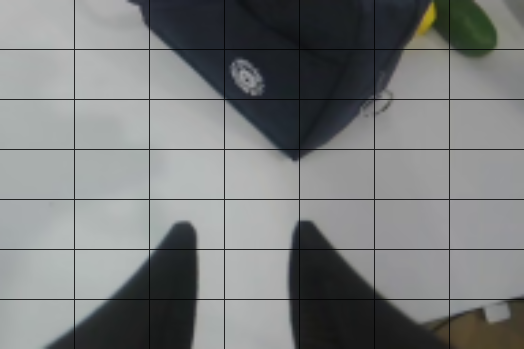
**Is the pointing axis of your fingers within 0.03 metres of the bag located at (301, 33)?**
No

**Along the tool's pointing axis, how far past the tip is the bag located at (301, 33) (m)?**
Approximately 0.202 metres

